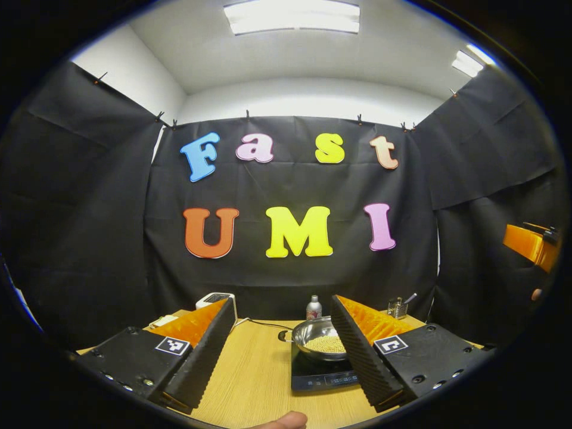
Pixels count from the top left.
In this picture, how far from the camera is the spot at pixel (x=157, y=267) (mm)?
About 849 millimeters from the camera.
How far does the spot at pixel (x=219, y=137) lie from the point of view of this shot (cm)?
Estimated at 107.8 centimeters.
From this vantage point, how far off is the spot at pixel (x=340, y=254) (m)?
Around 0.969 meters.
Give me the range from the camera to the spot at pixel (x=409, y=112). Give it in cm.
It's about 165.9 centimeters away.
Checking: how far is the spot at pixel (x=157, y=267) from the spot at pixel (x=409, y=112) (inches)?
About 116.9 inches apart.
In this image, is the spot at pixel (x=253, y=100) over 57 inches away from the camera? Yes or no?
yes
